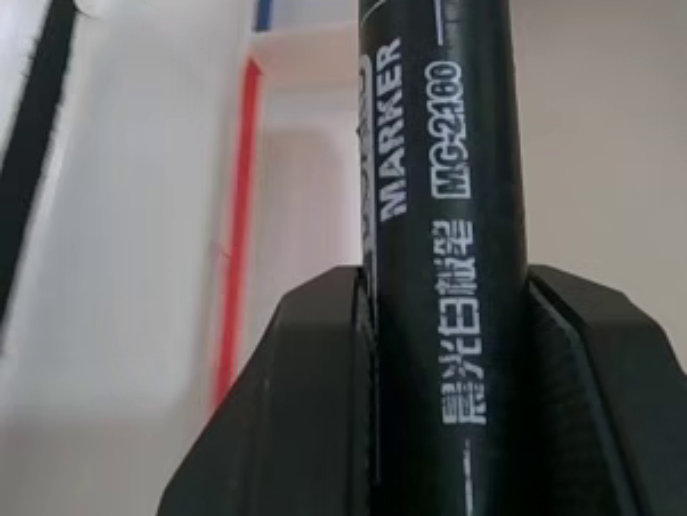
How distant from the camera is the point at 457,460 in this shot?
78mm

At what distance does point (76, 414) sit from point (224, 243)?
0.038 metres

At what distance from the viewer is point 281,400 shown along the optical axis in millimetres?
69

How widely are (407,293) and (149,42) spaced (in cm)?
13.1

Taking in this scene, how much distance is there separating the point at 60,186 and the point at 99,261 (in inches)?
0.89

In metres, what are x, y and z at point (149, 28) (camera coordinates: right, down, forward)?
(-0.043, -0.051, 0.200)

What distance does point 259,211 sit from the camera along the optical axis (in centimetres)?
16.4

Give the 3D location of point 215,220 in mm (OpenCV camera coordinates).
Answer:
(-23, -7, 166)

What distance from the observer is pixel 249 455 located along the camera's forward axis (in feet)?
0.216

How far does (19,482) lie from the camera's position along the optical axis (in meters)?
0.145

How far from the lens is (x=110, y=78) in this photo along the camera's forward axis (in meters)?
0.194

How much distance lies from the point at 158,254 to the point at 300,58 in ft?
0.161

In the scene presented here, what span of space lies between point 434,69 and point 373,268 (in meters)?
0.023

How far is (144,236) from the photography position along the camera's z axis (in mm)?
167

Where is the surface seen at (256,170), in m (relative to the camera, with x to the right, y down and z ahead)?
(-0.016, -0.016, 0.169)

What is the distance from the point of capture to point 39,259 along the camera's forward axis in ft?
0.553

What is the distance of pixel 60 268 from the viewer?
0.166 meters
